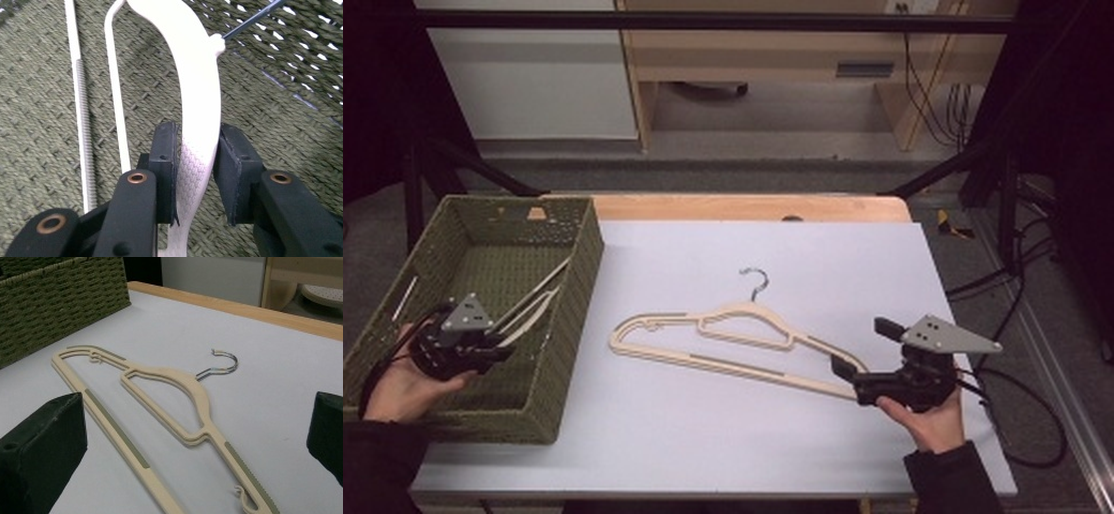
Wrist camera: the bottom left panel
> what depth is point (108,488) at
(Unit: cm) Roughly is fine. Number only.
23
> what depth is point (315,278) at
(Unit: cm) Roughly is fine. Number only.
126
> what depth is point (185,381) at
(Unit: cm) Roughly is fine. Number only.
32
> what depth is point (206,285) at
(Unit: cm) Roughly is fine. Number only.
167
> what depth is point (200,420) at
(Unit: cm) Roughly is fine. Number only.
28
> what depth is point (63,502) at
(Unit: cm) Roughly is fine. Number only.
22
